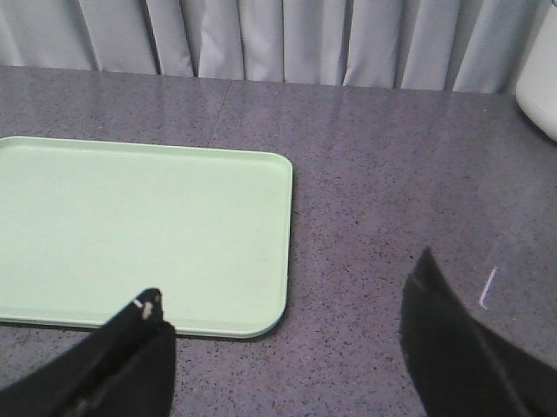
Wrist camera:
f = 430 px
Depth to the spot at pixel x=60, y=161, please. (Unit: mm) Answer in JSON.

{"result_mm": 515}

Which object lies further away from the lens, the spot at pixel x=384, y=282 or the spot at pixel x=265, y=87? Answer in JSON.

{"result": "spot at pixel x=265, y=87"}

Figure out whether the spot at pixel x=70, y=72 or the spot at pixel x=130, y=190 is nearer the camera. Answer in JSON.

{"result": "spot at pixel x=130, y=190"}

What is the Euclidean distance between the spot at pixel x=60, y=161 and the spot at pixel x=70, y=72 (mm)? Answer in JSON.

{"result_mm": 276}

Hey, which is nearer the camera, the spot at pixel x=381, y=67 or the spot at pixel x=497, y=340? Answer in JSON.

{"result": "spot at pixel x=497, y=340"}

Give an estimate of the distance between the spot at pixel x=381, y=67 and the spot at pixel x=130, y=190. (Unit: mm) Answer in JSON.

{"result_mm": 447}

